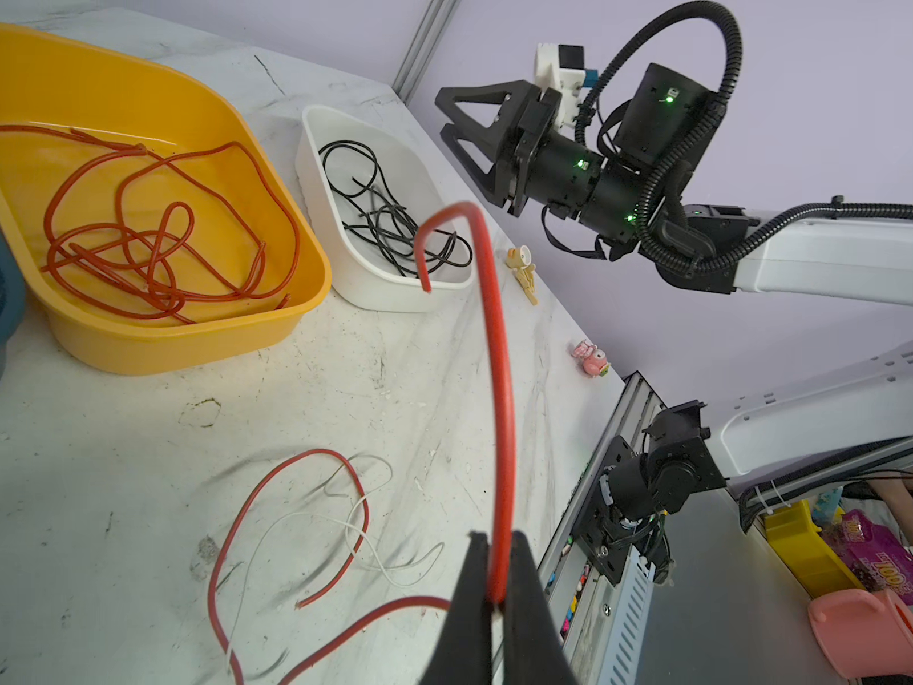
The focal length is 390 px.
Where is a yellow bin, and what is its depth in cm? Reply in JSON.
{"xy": [55, 93], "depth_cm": 28.7}
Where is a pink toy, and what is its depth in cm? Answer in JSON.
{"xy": [596, 367], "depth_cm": 60.9}
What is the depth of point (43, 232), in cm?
25.7
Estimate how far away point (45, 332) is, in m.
0.23
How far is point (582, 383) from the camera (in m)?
0.60
